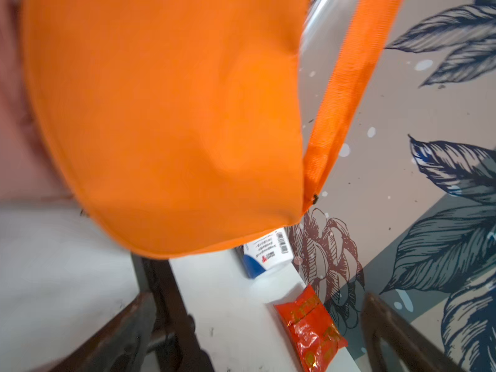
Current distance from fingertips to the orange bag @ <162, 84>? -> ~108 mm
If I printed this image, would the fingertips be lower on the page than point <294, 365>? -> no
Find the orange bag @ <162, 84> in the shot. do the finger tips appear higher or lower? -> lower
